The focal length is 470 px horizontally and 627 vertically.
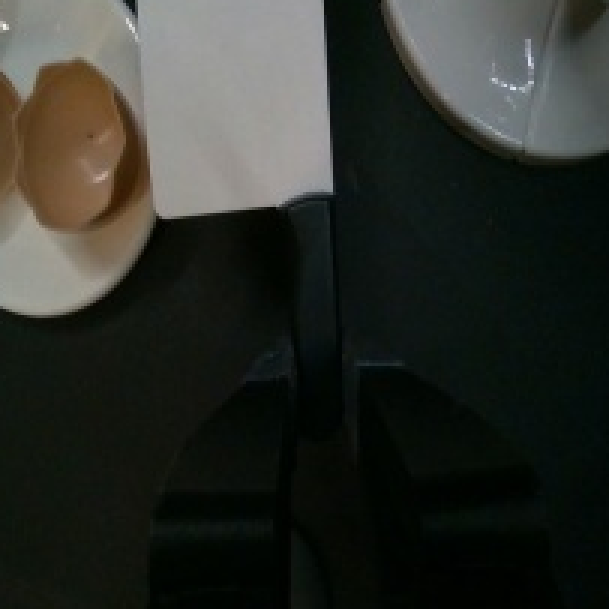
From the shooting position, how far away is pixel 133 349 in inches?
7.35

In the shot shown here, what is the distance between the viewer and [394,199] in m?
0.19

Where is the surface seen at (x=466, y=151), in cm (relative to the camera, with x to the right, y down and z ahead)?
(6.4, -4.6, 18.8)

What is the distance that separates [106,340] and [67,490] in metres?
0.05

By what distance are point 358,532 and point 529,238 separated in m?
0.11

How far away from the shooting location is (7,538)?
189 millimetres

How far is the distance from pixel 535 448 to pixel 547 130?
0.304 ft

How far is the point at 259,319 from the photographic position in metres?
0.19

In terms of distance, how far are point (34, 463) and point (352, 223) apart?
14.8cm

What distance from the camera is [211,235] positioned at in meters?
0.19

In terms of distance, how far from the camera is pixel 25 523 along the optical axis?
18.9cm

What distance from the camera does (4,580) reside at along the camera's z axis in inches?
7.46

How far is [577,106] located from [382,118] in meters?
0.07

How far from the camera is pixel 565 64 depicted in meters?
0.18

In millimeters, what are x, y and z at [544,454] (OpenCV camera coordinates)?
(95, 45, 188)

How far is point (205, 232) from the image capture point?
0.608ft

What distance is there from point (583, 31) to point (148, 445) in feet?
0.67

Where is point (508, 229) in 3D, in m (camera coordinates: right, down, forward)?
(0.081, -0.022, 0.188)
